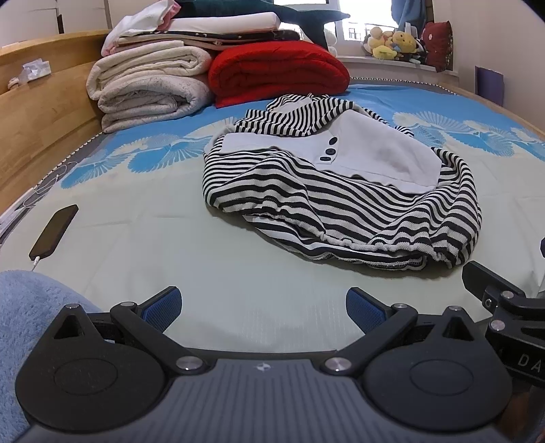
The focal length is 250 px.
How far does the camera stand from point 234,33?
33.45 inches

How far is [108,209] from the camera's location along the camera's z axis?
43.6cm

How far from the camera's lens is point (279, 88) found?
3.029 ft

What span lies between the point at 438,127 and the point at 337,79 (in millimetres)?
491

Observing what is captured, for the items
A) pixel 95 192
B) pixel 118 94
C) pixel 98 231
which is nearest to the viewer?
pixel 98 231

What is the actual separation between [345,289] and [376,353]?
18.3 centimetres

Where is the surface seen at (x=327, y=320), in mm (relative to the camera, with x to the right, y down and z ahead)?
(53, 83, 217)

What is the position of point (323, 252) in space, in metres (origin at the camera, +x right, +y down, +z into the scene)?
(0.057, 0.025, 0.264)

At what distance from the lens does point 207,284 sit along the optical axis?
0.878ft

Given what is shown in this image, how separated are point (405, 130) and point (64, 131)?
127.6 cm

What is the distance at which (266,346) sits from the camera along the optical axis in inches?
8.07

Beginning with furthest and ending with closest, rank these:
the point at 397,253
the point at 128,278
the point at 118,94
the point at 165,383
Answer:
the point at 118,94 > the point at 128,278 > the point at 397,253 > the point at 165,383

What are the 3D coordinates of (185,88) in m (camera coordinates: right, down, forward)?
(-0.332, -0.554, 0.871)

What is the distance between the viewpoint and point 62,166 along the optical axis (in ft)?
2.470

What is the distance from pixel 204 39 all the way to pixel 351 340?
1166 millimetres

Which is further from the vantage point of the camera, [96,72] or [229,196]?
[96,72]

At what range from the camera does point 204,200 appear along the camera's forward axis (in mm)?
402

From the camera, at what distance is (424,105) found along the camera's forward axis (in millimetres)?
791

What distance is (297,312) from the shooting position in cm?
22.8

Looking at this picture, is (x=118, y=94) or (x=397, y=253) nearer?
(x=397, y=253)

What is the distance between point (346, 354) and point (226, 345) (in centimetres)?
17.1

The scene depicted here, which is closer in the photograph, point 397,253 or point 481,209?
point 397,253

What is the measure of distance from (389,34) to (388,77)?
1.242ft
